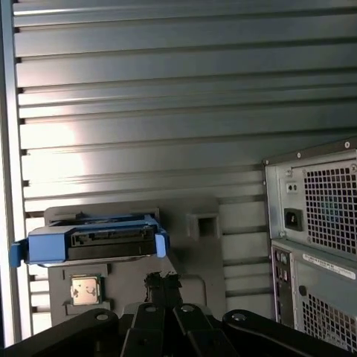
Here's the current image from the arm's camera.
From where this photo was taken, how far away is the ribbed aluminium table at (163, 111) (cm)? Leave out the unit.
37
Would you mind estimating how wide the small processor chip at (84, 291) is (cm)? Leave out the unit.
4
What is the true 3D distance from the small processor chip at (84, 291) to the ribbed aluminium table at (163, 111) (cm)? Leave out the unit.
24
